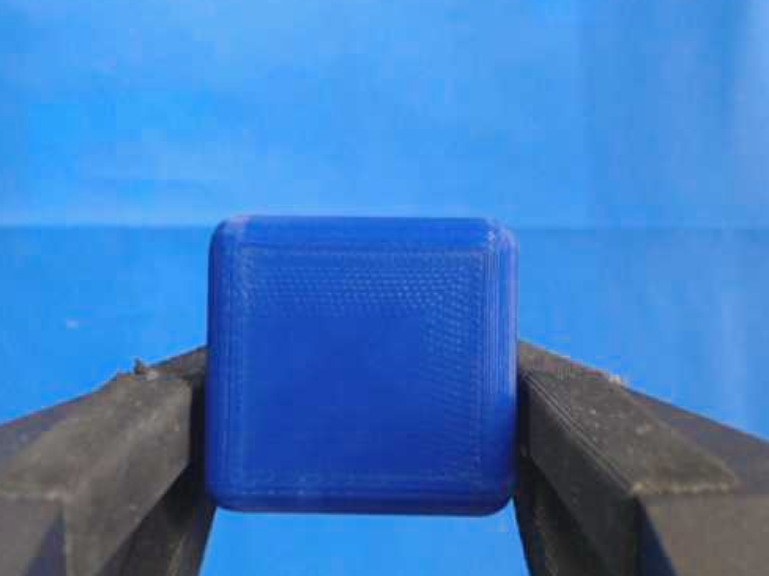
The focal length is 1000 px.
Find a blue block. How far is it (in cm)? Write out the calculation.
Pixel: (360, 394)
Edge pixels: (208, 362), (514, 367)
Size in pixels = sqrt((514 - 208)^2 + (367 - 362)^2) = 306 px
Actual size: about 4.2 cm
Depth = focal length * actual size / size in pixels = 1000 * 4.2 / 306 = 13.7 cm
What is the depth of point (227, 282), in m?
0.14
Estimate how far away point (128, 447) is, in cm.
11.6
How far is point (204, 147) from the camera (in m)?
0.41
